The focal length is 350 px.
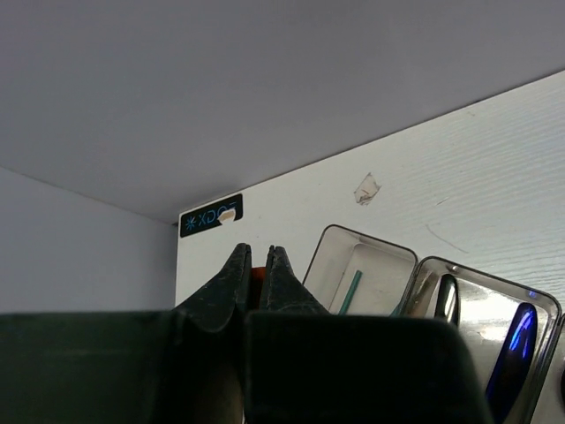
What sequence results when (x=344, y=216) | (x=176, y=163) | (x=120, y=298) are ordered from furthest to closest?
(x=120, y=298) > (x=176, y=163) > (x=344, y=216)

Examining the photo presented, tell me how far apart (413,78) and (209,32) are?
161 millimetres

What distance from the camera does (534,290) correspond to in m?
0.197

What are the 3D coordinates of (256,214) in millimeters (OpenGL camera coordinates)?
(-23, 1, -408)

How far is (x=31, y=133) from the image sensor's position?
315 mm

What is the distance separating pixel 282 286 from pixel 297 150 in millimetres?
280

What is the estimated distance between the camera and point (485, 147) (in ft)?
0.939

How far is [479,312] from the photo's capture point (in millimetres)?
254

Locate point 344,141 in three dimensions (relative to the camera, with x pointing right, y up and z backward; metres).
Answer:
(0.070, 0.074, -0.351)

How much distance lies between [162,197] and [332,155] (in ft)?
0.721

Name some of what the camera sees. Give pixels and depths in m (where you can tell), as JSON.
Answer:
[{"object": "orange chopstick", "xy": [256, 275]}, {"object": "green chopstick", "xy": [351, 291], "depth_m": 0.313}]

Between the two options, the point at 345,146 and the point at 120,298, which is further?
the point at 120,298

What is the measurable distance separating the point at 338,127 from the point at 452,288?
0.171 meters

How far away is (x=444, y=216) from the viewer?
0.289m

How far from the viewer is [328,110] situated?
1.004 feet

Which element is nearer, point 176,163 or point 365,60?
point 365,60

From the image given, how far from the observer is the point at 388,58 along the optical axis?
25.5cm

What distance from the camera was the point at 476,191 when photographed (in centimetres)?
28.1
